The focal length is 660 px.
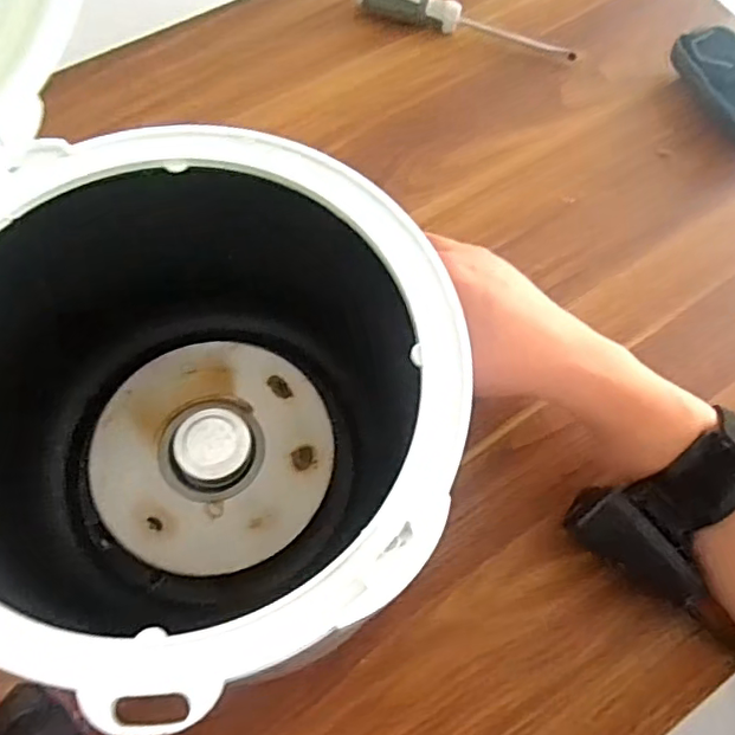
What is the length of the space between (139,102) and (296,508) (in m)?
0.337

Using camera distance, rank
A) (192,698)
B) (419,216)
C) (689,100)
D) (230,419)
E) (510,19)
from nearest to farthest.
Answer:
(192,698)
(230,419)
(419,216)
(689,100)
(510,19)

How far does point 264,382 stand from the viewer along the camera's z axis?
325 millimetres

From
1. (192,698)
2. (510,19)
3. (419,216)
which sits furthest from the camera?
(510,19)

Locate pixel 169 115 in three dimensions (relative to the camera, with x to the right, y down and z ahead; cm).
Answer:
(-14.2, -18.0, 47.5)

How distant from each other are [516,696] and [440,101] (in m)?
0.416

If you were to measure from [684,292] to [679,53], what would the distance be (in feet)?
0.709

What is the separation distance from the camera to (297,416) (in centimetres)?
31.9

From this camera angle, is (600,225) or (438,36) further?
(438,36)

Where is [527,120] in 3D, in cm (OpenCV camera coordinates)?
(12.3, -19.0, 51.9)

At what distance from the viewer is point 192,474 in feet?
0.975

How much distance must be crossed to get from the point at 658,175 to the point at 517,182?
0.110 meters

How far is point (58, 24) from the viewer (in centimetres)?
24.0

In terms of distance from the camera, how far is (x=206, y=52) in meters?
0.520

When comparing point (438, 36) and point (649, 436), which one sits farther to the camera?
point (438, 36)

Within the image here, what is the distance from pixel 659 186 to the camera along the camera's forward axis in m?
0.503

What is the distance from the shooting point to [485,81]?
1.751 ft

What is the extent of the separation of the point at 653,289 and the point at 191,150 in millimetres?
335

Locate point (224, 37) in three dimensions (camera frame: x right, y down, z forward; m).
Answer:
(-0.115, -0.263, 0.533)

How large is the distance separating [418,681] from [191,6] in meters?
0.532

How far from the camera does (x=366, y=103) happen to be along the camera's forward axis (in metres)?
0.506

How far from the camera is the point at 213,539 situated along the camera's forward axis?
29.2 centimetres
